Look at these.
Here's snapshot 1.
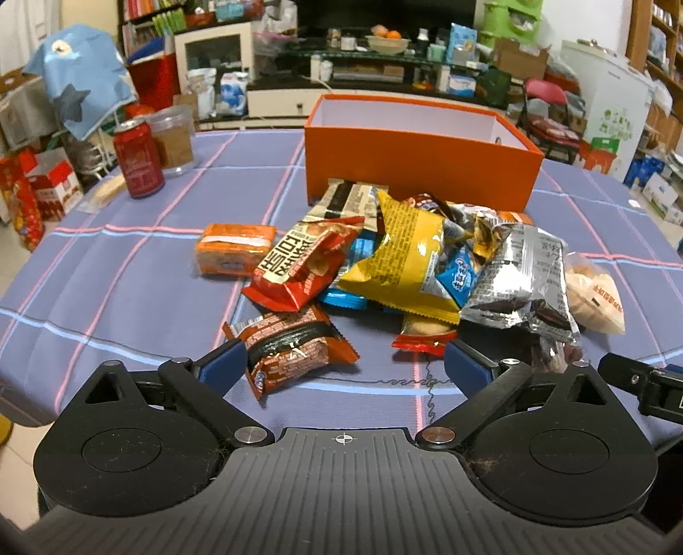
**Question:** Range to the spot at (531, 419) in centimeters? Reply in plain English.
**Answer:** About 6.0 centimetres.

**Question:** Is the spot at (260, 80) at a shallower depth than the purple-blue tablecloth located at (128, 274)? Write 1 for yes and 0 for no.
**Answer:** 0

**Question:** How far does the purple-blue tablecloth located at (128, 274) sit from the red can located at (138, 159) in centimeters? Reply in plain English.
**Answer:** Estimated: 19.0 centimetres.

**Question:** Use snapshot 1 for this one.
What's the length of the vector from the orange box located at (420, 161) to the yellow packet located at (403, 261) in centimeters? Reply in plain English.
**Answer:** I get 16.6 centimetres.

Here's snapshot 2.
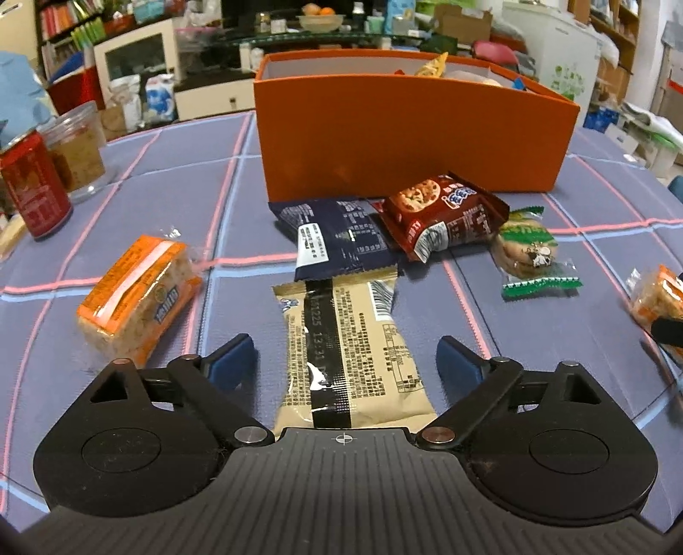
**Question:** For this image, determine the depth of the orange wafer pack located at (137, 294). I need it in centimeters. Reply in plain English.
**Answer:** Maybe 13.6 centimetres.

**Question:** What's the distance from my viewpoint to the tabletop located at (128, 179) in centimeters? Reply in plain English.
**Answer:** It's about 29.7 centimetres away.

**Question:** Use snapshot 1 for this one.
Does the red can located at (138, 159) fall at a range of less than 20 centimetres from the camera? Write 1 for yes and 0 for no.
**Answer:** 0

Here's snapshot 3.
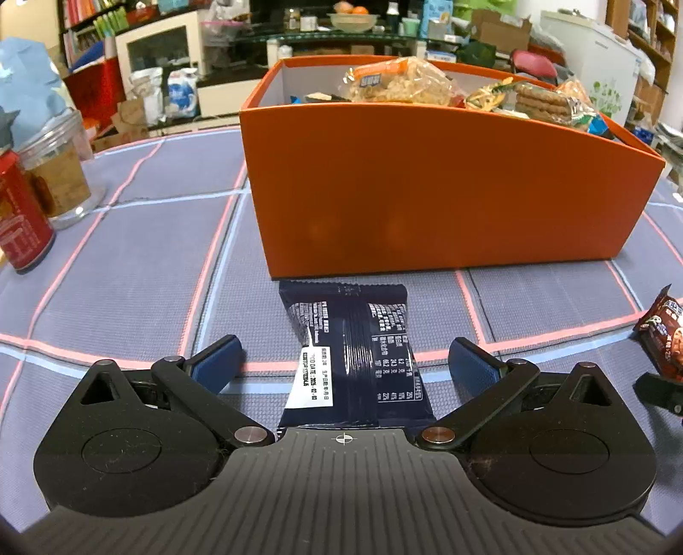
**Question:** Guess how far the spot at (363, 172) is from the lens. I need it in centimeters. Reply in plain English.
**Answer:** It's roughly 14.0 centimetres from the lens.

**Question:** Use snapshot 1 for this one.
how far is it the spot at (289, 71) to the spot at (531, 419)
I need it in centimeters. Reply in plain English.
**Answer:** Looks like 190.9 centimetres.

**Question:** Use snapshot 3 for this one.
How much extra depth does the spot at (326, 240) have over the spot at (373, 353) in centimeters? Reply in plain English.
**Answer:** Approximately 3.6 centimetres.

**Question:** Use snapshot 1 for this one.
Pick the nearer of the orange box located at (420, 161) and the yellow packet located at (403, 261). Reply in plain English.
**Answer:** Closer: the yellow packet

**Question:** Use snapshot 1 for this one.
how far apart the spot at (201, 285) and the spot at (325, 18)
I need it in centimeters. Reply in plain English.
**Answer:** About 178.4 centimetres apart.

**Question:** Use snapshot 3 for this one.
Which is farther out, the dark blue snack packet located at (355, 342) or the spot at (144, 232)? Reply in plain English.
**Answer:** The spot at (144, 232).

